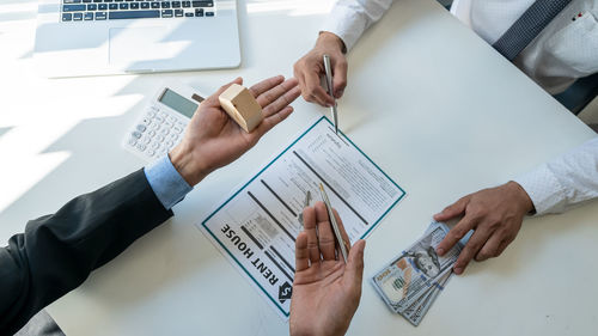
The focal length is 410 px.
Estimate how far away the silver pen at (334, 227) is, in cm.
74.3
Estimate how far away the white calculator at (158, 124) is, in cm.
86.9
